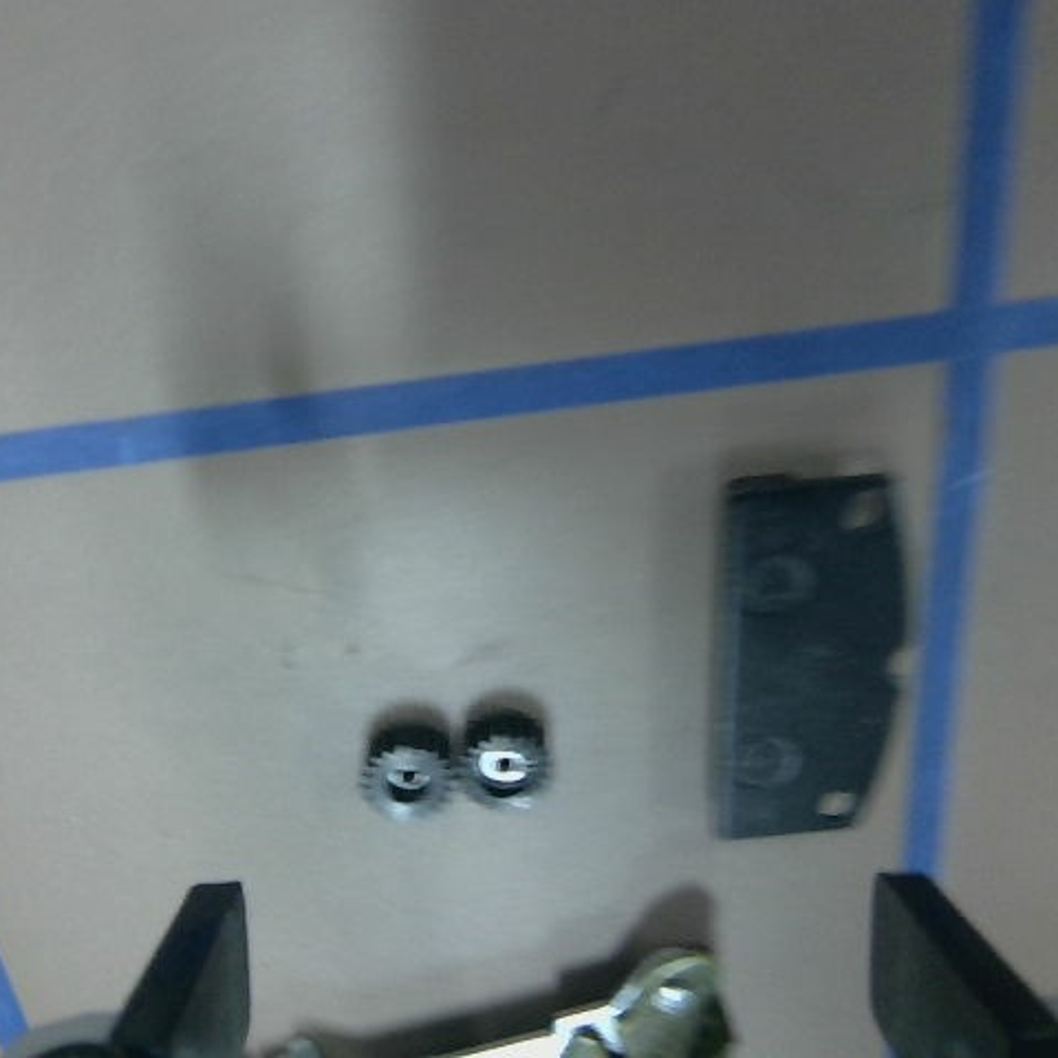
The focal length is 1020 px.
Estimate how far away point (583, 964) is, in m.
0.269
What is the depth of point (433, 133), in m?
0.187
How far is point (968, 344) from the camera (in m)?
0.206
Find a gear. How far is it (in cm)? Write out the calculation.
Pixel: (406, 781)
Opposite edges: (362, 773), (450, 773)
Apparent size = 450 - 362 = 88 px
Actual size ≈ 2.1 cm
Depth = focal length * actual size / apparent size = 1020 * 2.1 / 88 = 24.3 cm
